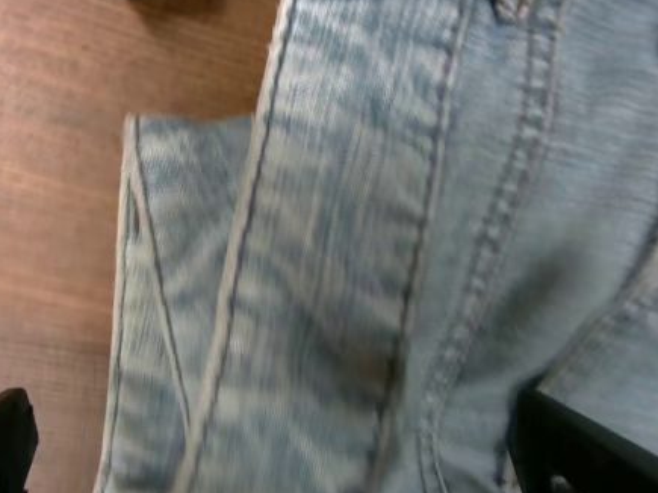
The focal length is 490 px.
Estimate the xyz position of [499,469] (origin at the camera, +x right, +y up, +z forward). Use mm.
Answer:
(52, -69, 158)

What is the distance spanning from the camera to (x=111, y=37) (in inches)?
4.56

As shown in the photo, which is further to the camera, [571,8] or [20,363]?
[571,8]

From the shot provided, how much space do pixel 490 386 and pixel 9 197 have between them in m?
0.144

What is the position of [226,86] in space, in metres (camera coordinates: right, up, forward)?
(-0.027, 0.041, 0.125)

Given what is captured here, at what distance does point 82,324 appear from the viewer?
12.3 centimetres

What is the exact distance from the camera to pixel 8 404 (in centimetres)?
8.1

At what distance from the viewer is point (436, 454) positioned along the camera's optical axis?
15.2 cm

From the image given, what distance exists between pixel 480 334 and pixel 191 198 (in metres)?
0.092

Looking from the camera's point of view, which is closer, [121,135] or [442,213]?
[121,135]

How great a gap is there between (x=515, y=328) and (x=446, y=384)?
1.04 inches

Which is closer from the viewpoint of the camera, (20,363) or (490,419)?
(20,363)

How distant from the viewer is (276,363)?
0.134 meters

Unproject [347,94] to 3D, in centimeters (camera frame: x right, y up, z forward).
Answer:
(0.5, 4.0, 13.1)

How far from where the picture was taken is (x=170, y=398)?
12.9 centimetres

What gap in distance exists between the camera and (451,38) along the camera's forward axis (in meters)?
0.137

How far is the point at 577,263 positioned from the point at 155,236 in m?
0.123

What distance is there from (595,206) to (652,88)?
0.132 feet

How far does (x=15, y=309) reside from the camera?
4.63 inches

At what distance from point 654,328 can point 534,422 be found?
98 millimetres

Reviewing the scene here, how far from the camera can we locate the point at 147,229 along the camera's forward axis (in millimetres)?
123
